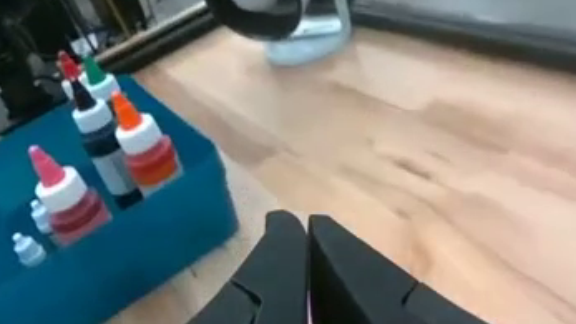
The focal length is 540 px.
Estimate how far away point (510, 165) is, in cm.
34.4
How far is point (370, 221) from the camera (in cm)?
34.7
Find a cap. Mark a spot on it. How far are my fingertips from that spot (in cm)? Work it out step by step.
Where the fingertips would meet: pixel (304, 233), depth ≈ 10.9 cm
Cap: pixel (48, 171), depth ≈ 32.0 cm
Ahead = object depth − fingertip depth = 32.0 − 10.9 = 21.1 cm
Right of the fingertips ≈ -13.2 cm
Down from the fingertips ≈ 0.0 cm
Total distance = √(ahead² + right² + down²) = √(21.1² + (-13.2)² + 0.0²) = 24.9 cm
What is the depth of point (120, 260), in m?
0.34
